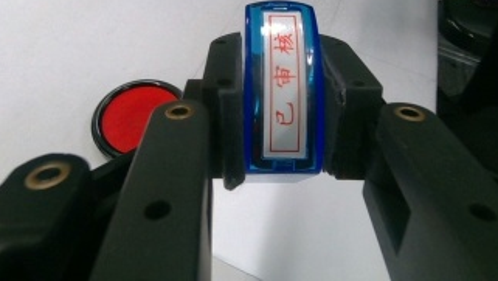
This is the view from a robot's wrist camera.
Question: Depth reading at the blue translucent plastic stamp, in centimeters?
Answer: approximately 7.9 centimeters

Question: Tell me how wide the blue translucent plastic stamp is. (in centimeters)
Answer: approximately 1.9 centimeters

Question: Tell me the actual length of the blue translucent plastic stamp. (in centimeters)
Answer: approximately 4.3 centimeters

